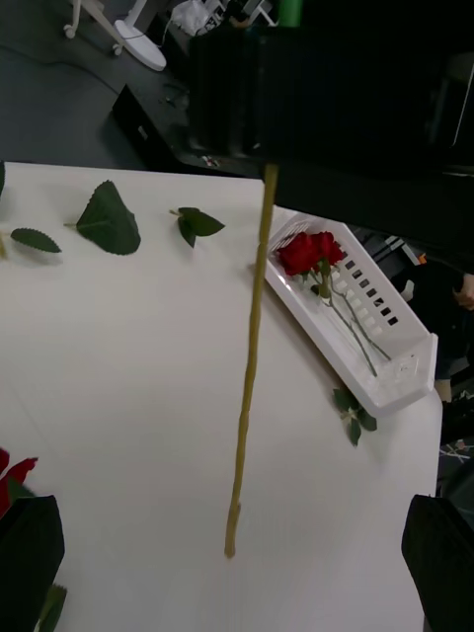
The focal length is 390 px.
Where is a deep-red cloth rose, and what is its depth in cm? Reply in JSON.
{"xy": [301, 253], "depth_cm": 70.6}
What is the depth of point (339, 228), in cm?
81.0
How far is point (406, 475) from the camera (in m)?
0.650
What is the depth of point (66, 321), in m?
0.369
